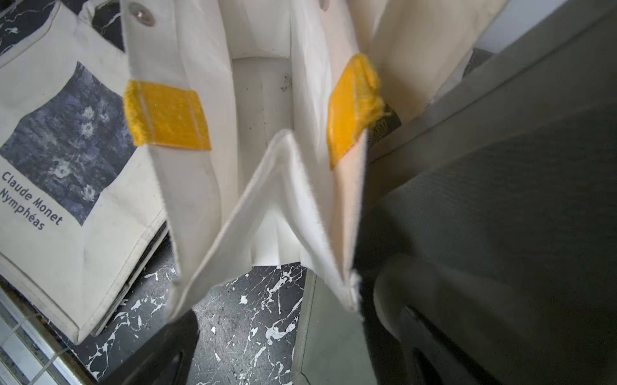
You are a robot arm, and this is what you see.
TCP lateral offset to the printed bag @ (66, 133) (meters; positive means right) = -0.34
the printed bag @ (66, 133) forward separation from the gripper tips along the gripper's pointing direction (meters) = 0.25
